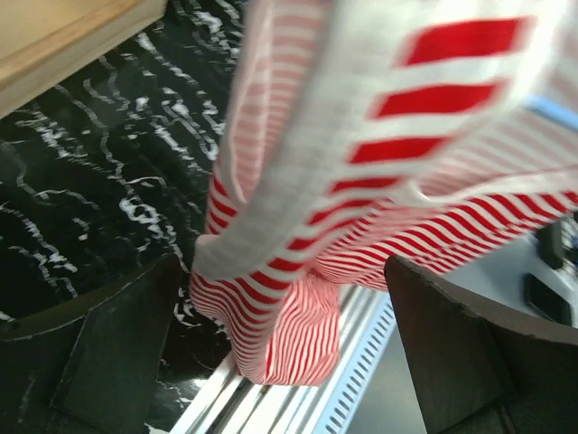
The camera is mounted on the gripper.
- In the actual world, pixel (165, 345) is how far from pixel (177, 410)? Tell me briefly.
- Best guess: 6.3 centimeters.
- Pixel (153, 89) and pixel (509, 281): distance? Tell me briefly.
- Roughly 71.5 centimeters in a straight line.
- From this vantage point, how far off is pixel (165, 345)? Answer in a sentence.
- It's roughly 36.0 centimeters from the lens.
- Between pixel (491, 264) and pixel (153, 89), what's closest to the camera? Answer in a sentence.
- That's pixel (153, 89).
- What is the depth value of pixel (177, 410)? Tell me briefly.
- 34.4 centimeters or so.
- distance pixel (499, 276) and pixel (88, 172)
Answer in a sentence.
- I get 71.3 centimeters.
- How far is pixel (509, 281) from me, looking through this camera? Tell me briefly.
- 68.6 centimeters from the camera.
